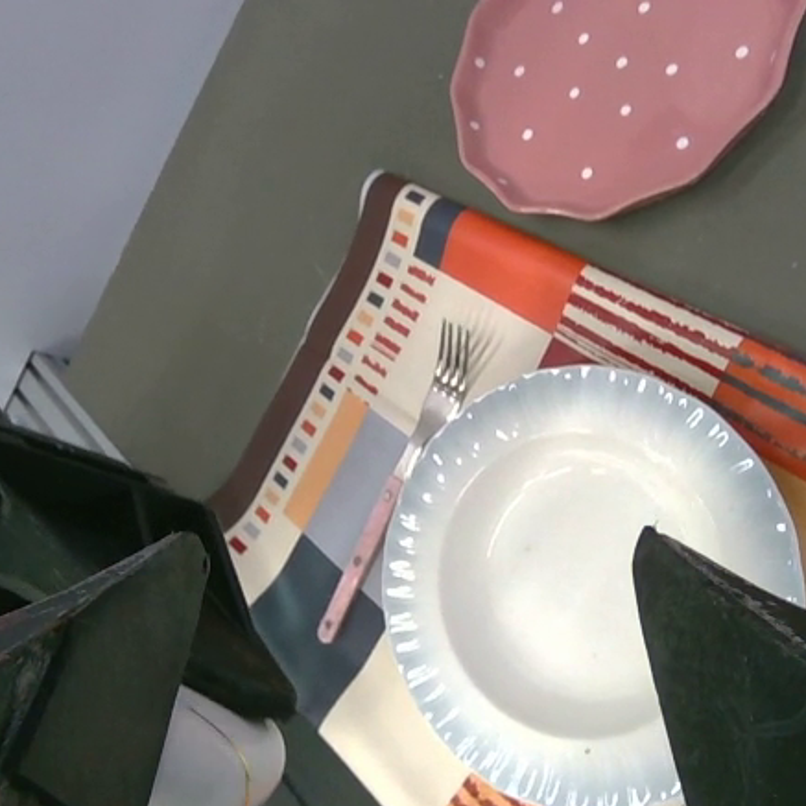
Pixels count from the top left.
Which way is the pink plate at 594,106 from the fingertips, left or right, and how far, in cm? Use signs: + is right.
9.3
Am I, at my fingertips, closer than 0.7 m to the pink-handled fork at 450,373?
yes
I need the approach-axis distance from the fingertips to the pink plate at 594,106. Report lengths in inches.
12.8
